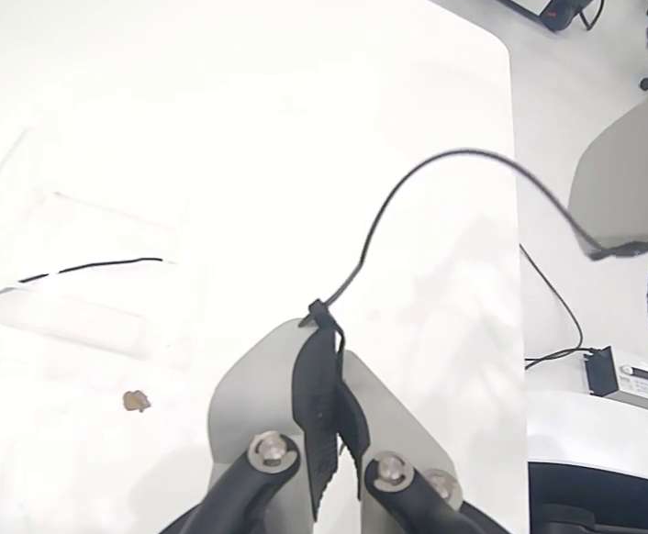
How far away from the viewer does the spot at (11, 154) sit?
A) 13.4 cm
B) 59.4 cm
C) 28.2 cm
D) 124.9 cm
Answer: C)
What is the distance between the camera and the spot at (58, 386)?
A) 4.5 cm
B) 46.5 cm
C) 9.8 cm
D) 21.3 cm
Answer: D)
Which lies at a shorter distance from the camera: the spot at (398, 185) or the spot at (340, 311)?
A) the spot at (398, 185)
B) the spot at (340, 311)
Answer: B)
Checking: how far is the spot at (62, 365) from my camera right now?
A) 14.4 cm
B) 21.9 cm
Answer: B)
